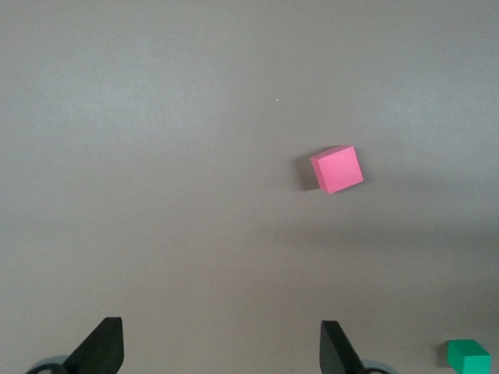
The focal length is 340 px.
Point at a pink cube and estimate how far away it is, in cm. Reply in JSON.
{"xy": [336, 165], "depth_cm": 53.0}
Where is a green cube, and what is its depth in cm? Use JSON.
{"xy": [469, 357], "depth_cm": 61.5}
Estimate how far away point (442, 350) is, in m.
0.669
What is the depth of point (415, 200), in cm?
60.2
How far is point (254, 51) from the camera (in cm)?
54.9
